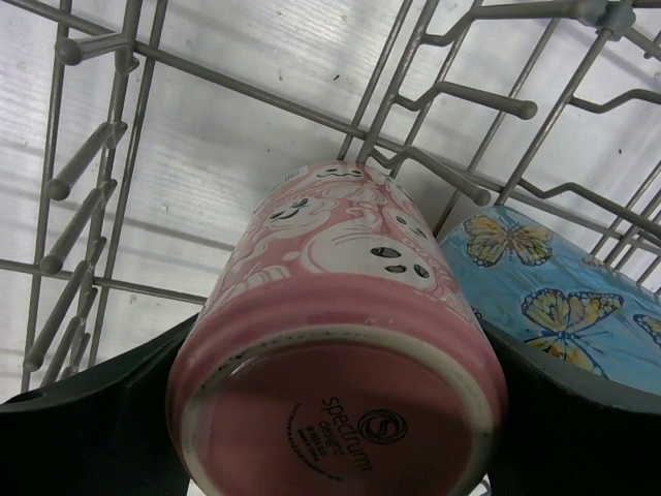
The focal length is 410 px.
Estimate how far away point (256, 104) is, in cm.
20.4
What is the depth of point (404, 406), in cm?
8.3
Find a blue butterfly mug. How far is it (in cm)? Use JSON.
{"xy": [529, 281], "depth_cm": 17.2}
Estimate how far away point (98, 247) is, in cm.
21.0
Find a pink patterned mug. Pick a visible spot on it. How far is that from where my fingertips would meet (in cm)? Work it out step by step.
Where the fingertips would meet: pixel (334, 303), depth ≈ 14.9 cm
Pink patterned mug: pixel (336, 369), depth ≈ 7.9 cm
Ahead = object depth − fingertip depth = 7.9 − 14.9 = -7.0 cm
Right of the fingertips ≈ 0.1 cm
Down from the fingertips ≈ 0.4 cm
Straight-line distance = √(ahead² + right² + down²) = √((-7.0)² + 0.1² + 0.4²) = 7.0 cm
